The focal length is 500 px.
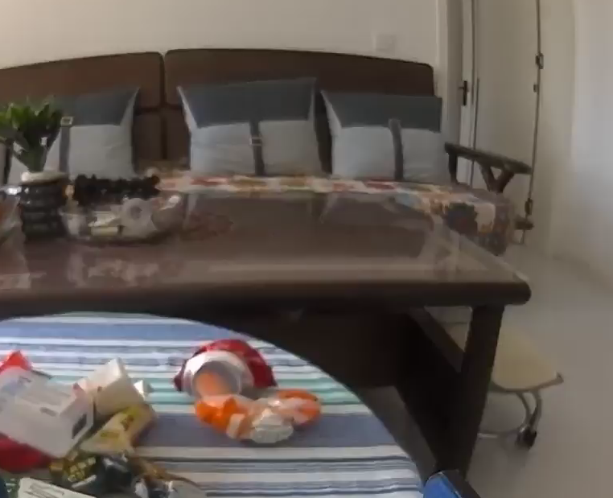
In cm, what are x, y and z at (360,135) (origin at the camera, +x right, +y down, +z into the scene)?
(24.9, -50.1, 215.6)

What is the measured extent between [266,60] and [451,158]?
97.0 centimetres

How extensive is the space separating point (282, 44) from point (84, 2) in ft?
3.19

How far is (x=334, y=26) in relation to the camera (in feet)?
7.47

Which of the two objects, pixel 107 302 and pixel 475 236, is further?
pixel 475 236

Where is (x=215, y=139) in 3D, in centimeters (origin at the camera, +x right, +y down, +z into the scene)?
(-36.7, -46.8, 204.8)

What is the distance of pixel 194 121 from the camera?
2.06 metres

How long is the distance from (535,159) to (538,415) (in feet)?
7.46

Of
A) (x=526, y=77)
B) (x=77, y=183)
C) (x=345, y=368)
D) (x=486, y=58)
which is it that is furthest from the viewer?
(x=486, y=58)

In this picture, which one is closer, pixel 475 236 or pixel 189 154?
pixel 475 236

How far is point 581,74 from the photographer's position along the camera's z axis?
2451 millimetres

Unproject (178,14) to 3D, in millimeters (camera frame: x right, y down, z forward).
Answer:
(-545, -1135, 2130)

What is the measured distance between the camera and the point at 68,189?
3.027 ft

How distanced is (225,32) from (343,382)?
5.817 ft

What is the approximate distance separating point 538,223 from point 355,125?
1530 mm

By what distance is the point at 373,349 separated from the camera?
3.711ft

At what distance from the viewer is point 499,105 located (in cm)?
316.7

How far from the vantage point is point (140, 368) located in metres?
0.51

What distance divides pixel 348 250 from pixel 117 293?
407 mm

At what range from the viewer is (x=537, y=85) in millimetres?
2798

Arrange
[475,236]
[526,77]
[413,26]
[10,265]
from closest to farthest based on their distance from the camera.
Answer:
[10,265] < [475,236] < [413,26] < [526,77]

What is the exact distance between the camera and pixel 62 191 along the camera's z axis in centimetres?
89.4

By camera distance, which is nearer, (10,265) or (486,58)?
(10,265)
